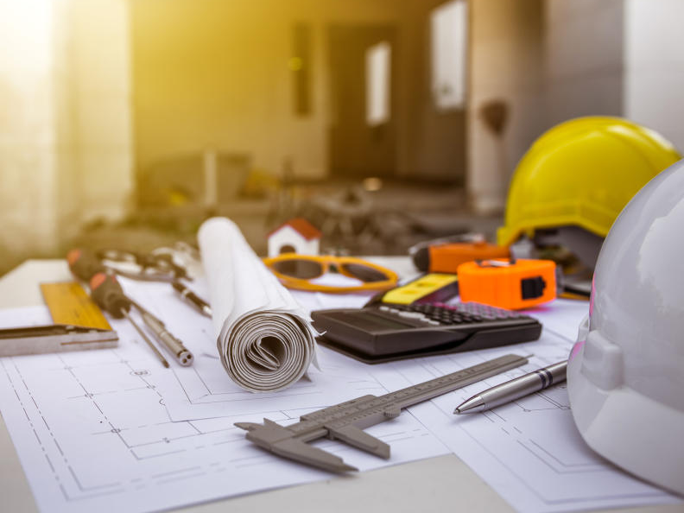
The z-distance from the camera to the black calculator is 0.732 m.
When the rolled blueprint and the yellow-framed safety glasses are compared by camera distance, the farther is the yellow-framed safety glasses.
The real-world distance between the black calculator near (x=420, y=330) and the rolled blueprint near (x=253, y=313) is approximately 0.135 m.
